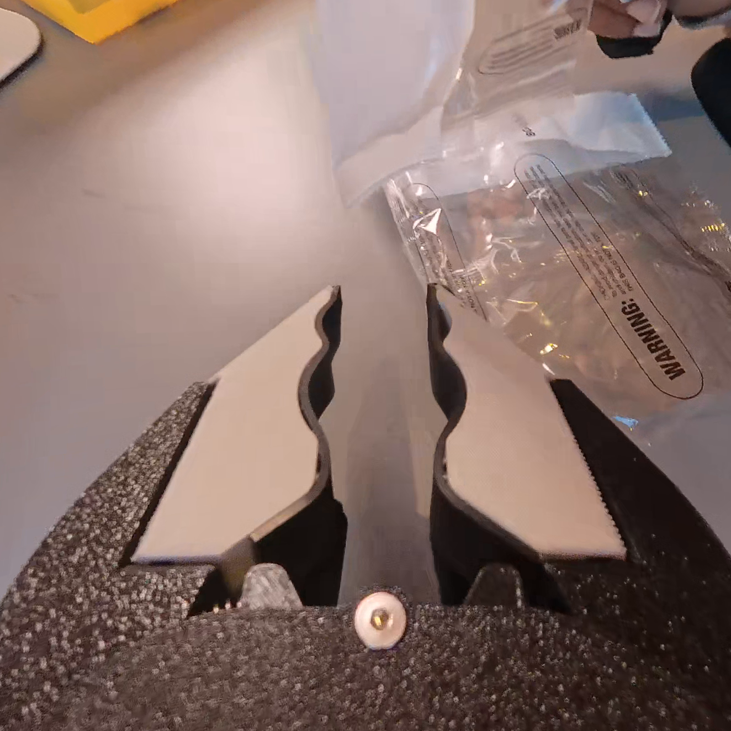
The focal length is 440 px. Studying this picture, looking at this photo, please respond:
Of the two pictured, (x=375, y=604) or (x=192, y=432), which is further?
(x=192, y=432)

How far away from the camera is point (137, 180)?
22.0cm

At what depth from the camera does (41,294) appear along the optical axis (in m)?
0.195

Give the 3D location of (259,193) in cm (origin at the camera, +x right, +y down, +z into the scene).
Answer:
(-5.2, -8.7, 22.0)

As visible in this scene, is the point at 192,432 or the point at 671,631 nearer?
the point at 671,631

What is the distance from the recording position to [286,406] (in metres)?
0.091

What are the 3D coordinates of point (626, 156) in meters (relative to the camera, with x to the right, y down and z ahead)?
(0.152, -0.122, 0.241)

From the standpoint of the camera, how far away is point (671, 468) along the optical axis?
0.174m

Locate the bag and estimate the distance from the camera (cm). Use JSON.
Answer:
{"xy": [380, 10], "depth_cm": 10.0}

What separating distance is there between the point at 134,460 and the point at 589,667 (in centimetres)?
7.3

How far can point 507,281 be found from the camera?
0.206 metres

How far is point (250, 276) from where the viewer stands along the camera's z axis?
20.2 cm

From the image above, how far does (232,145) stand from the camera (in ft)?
0.762

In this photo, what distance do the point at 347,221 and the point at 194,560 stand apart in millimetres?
181

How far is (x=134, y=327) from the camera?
19.1 cm

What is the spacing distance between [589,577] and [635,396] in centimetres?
15.2

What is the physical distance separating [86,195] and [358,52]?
171mm
